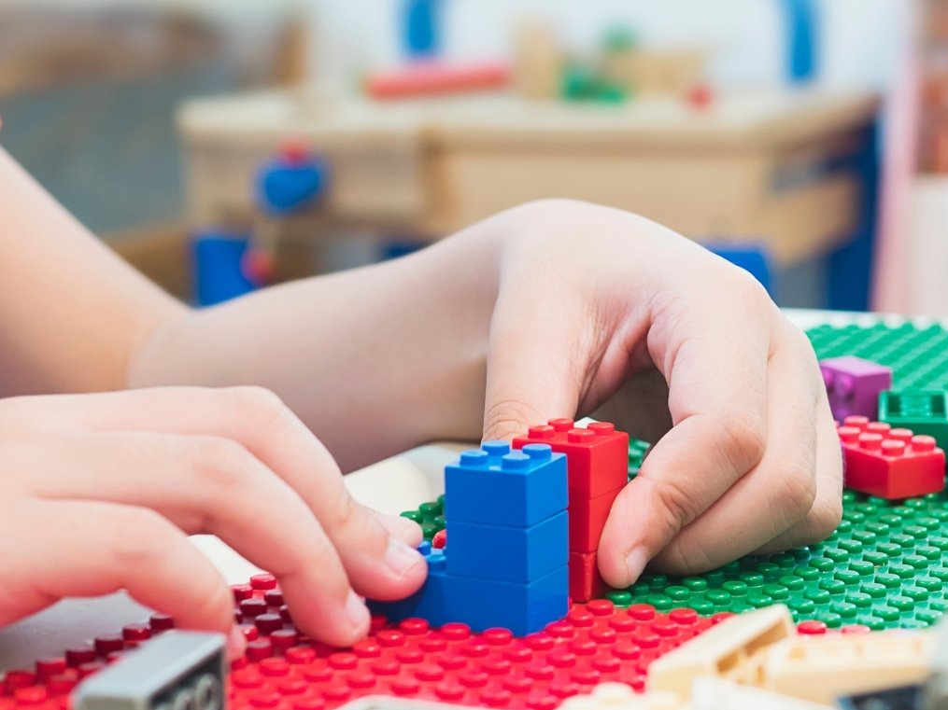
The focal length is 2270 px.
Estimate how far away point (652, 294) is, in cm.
41.1
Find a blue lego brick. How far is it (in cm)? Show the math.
Position in the image: (506, 486)
Opposite edges: (445, 493), (567, 479)
Apparent size = √((567 − 445)² + (493 − 479)²) = 123 px
True size ≈ 1.9 cm
Distance from the camera = focal length × true size / apparent size = 2270 × 1.9 / 123 = 35.1 cm
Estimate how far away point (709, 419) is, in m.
0.381
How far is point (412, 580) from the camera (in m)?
0.346
